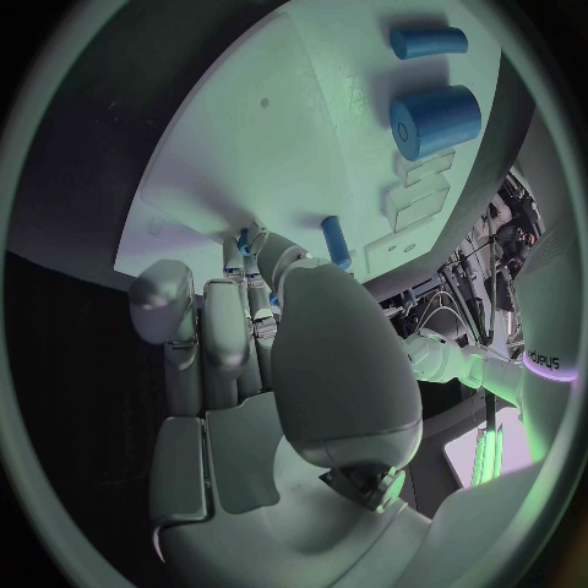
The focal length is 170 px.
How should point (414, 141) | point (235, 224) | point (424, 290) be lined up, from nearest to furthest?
point (414, 141) < point (235, 224) < point (424, 290)

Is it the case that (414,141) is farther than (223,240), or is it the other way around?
(223,240)

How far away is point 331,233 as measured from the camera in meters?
0.128

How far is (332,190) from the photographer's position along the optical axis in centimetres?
10.9

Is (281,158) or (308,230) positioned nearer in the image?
(281,158)

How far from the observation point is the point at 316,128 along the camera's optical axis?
0.226 ft

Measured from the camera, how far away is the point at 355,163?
10.3cm

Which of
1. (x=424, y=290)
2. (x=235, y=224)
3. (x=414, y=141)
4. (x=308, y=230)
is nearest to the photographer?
(x=414, y=141)

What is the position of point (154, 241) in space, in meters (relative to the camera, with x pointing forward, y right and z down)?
(0.117, -0.123, -0.038)

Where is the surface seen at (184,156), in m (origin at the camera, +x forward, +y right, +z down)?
(0.063, -0.054, -0.057)

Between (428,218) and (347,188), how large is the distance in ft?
0.541

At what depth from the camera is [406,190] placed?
0.394 ft

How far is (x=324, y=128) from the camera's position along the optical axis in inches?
2.73

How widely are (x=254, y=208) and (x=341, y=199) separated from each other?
67 mm

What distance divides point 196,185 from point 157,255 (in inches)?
3.80

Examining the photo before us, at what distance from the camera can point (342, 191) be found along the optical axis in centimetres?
11.1

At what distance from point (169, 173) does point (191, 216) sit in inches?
1.23

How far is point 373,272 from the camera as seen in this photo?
11.97 inches

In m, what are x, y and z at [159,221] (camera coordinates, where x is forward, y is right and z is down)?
(0.102, -0.104, -0.047)

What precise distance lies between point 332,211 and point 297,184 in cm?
4.2

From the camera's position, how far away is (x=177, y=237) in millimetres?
123

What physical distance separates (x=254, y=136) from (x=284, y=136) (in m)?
0.016

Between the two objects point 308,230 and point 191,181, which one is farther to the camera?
point 308,230
